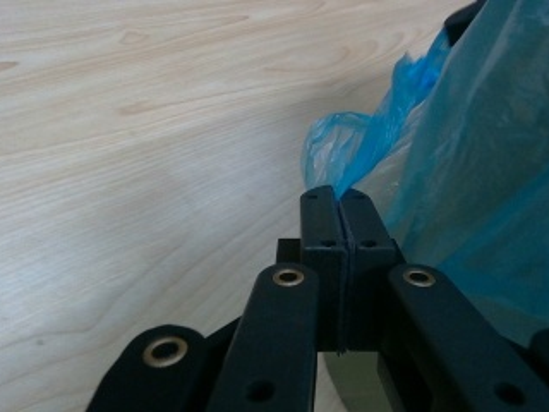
What is the distance between the camera and the spot at pixel <91, 218>?
A. 33.0 cm
B. 19.6 cm
=> B. 19.6 cm
The spot at pixel <95, 330> or the spot at pixel <410, 287>, farther from camera?
A. the spot at pixel <95, 330>
B. the spot at pixel <410, 287>
=> A. the spot at pixel <95, 330>
Does the spot at pixel <239, 273> or the spot at pixel <402, 316> sit farther from the camera?
A. the spot at pixel <402, 316>
B. the spot at pixel <239, 273>
=> B. the spot at pixel <239, 273>
Given 8.5 cm, is the spot at pixel <96, 196> nearer the camera than that?
A. Yes
B. No
=> B. No
